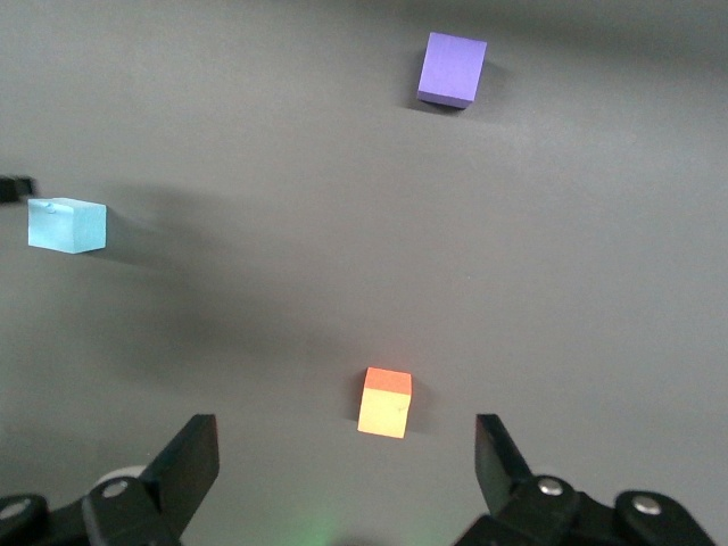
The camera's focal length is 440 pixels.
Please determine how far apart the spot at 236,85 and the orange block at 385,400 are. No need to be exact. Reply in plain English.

In the real scene, the spot at 236,85 and the orange block at 385,400 are separated by 44 cm, point to point.

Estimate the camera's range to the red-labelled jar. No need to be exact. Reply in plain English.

I don't see any red-labelled jar in this image.

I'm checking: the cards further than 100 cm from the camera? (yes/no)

I can't see the cards here.

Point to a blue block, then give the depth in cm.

66,224, 55 cm

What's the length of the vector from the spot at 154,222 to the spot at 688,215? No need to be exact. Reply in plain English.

The distance of the spot at 154,222 from the spot at 688,215 is about 68 cm.

